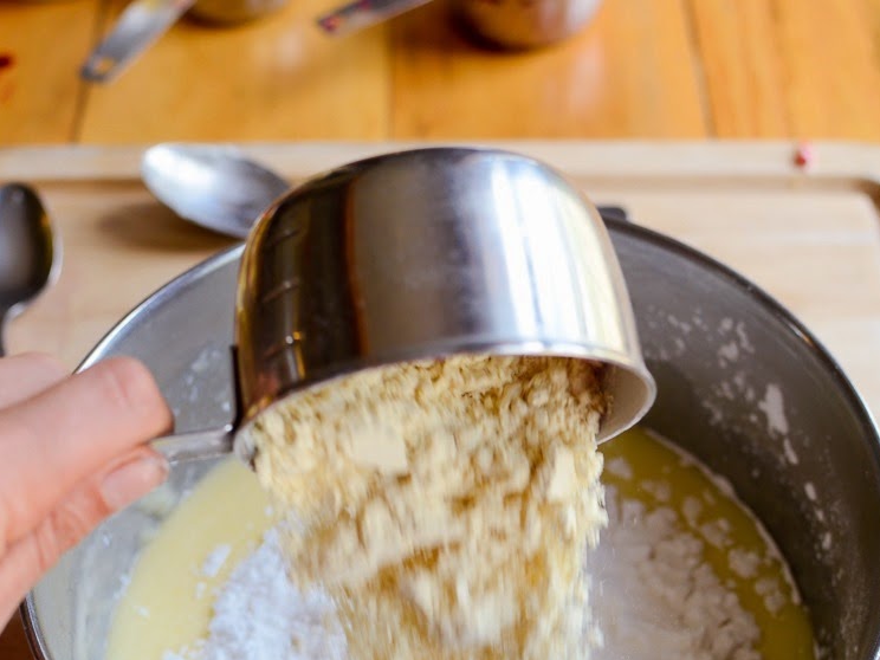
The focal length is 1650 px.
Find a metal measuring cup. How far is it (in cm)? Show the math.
Position in the image: (426, 283)
Opposite edges: (238, 308), (614, 258)
Span in pixels = √((614 - 238)² + (308 - 258)²) = 379 px
Physical span ≈ 8.5 cm
Distance = focal length × physical span / span in pixels = 1650 × 8.5 / 379 = 37.0 cm
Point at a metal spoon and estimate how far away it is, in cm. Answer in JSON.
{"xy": [8, 256], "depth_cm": 55.4}
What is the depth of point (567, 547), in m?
0.412
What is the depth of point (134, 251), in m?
0.561
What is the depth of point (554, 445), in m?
0.405
